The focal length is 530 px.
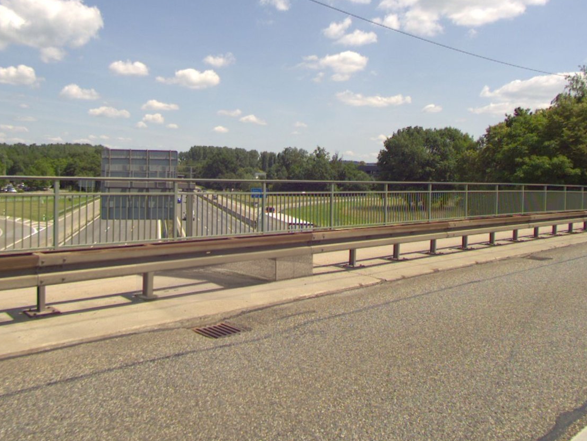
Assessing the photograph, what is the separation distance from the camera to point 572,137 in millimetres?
39856

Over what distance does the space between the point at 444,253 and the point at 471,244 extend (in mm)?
1972

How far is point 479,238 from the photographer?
548 inches

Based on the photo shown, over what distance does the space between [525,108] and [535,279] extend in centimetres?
4660

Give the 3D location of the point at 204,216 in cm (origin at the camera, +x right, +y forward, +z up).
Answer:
(-189, 1090, 7)

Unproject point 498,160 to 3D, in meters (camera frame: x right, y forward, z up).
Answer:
(17.84, 48.68, 5.16)

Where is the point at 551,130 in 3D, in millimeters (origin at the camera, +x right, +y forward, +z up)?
(19228, 41751, 6639)

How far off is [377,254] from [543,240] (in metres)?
5.66

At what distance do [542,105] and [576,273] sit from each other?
1869 inches

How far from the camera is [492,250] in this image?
38.1 feet

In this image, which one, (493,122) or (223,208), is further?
(493,122)

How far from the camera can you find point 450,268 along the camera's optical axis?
31.1ft

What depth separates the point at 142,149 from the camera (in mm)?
32311

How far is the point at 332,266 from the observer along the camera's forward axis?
29.4ft

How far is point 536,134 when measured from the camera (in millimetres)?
41507

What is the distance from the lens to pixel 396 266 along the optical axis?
30.2 feet

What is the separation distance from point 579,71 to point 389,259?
81.7 m

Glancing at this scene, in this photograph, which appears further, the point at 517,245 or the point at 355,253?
the point at 517,245

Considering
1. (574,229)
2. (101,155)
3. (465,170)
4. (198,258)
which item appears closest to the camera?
(198,258)

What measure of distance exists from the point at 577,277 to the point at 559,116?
36.0 m

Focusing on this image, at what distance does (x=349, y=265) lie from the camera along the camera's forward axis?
9101mm

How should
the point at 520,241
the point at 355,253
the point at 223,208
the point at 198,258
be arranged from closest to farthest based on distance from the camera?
the point at 198,258, the point at 355,253, the point at 223,208, the point at 520,241
